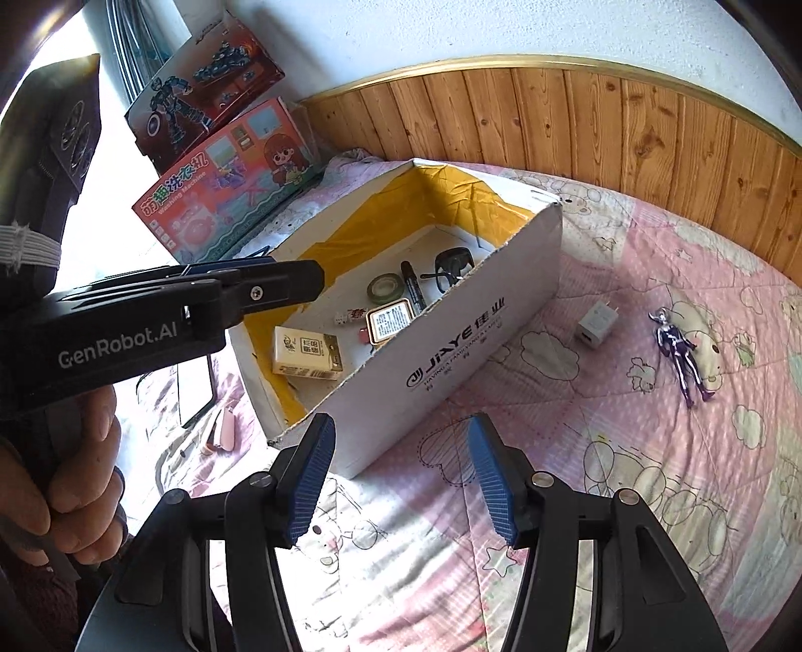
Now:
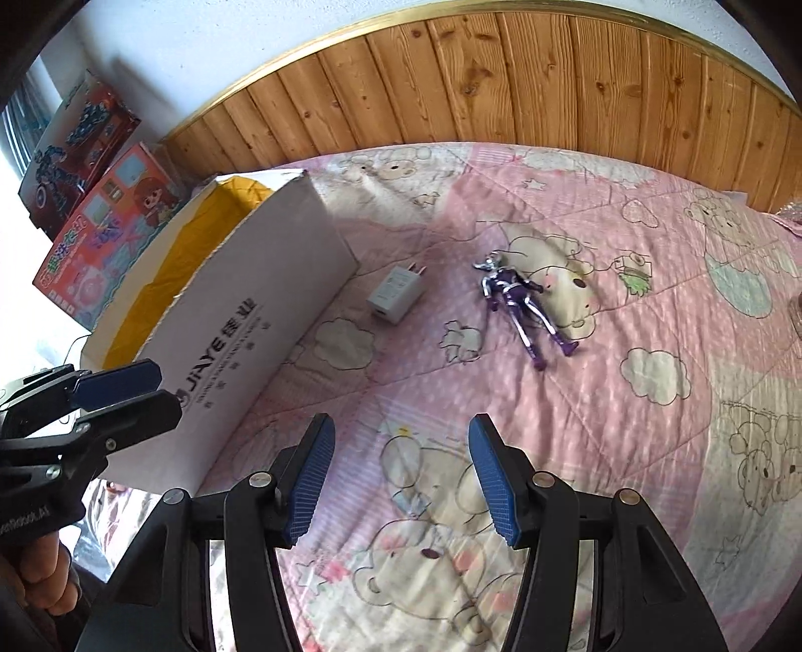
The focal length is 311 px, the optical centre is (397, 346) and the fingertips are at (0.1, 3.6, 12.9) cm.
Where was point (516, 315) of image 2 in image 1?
[679, 364]
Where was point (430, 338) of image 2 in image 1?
[621, 367]
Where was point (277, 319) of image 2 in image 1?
[506, 321]
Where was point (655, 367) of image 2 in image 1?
[749, 421]
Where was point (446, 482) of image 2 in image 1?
[627, 481]
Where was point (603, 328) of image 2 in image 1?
[725, 386]
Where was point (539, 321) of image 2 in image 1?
[691, 371]
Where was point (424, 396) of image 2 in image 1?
[617, 413]
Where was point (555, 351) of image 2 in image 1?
[697, 395]
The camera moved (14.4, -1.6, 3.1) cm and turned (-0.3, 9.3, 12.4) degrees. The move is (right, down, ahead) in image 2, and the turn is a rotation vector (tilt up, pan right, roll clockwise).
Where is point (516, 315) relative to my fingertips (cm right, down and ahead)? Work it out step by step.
Match in image 1: (679, 364)
Lens distortion: too large to triangulate
Depth by eye ≈ 21.6 cm
Right of the camera ≈ 8.7 cm
Down from the camera ≈ -2.3 cm
Offset = (right, down, depth) − fingertips = (8.7, -2.3, 21.6) − (0.1, 3.6, 12.9) = (8.6, -5.9, 8.7) cm
Would the fingertips close on that exact spot? no
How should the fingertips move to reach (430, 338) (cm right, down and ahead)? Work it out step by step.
Match in image 1: (621, 367)
Lens distortion: too large to triangulate
Depth by eye ≈ 23.5 cm
Right of the camera = (x − centre x) × depth ÷ focal length = (430 − 397) × 23.5 ÷ 311 = 2.5 cm
Down from the camera = (y − centre y) × depth ÷ focal length = (338 − 346) × 23.5 ÷ 311 = -0.6 cm
Offset = (right, down, depth) − fingertips = (2.5, -0.6, 23.5) − (0.1, 3.6, 12.9) = (2.4, -4.2, 10.6) cm
Would the fingertips close on that exact spot? no
